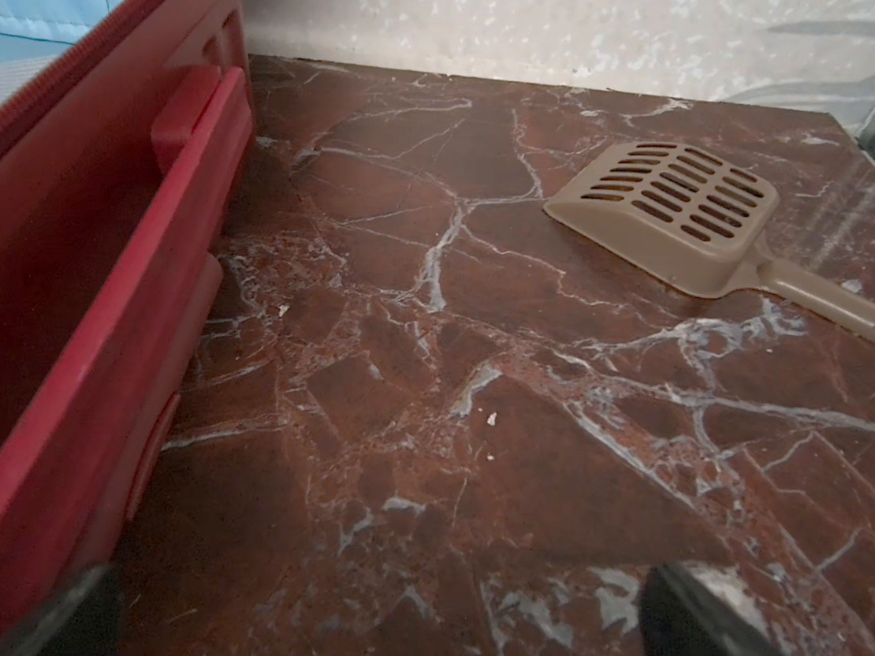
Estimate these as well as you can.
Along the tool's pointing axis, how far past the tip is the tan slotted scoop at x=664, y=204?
0.197 m or so.
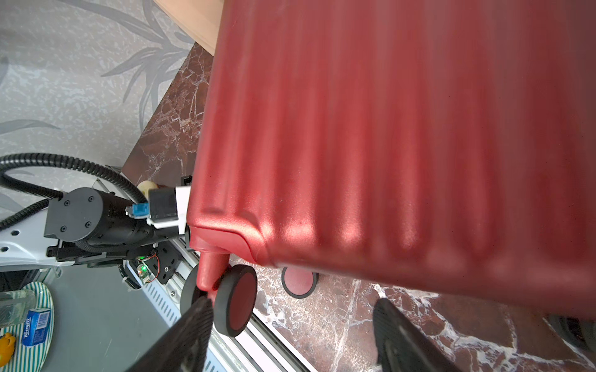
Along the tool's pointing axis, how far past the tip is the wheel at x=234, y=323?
0.055 m or so.
